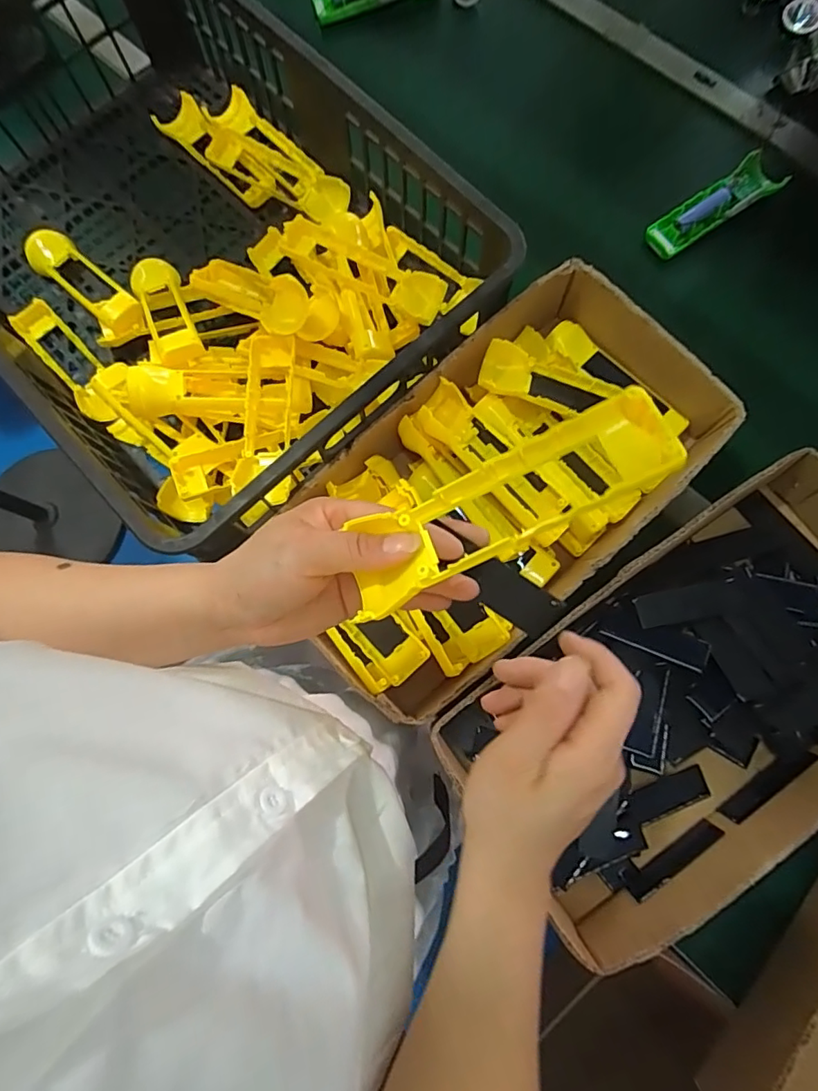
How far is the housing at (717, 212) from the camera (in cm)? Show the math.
Edges: (649, 248), (763, 171)
Actual size ≈ 15.9 cm
Size in the image = √((763 - 649)² + (248 - 171)²) = 138 px
Focal length ≈ 540 px
Depth = focal length × actual size / size in the image = 540 × 15.9 / 138 = 62.2 cm
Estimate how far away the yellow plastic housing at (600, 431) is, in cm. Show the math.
Edges: (356, 578), (679, 433)
Actual size ≈ 16.8 cm
Size in the image = √((679 - 356)² + (578 - 433)²) = 354 px
Depth = focal length × actual size / size in the image = 540 × 16.8 / 354 = 25.6 cm
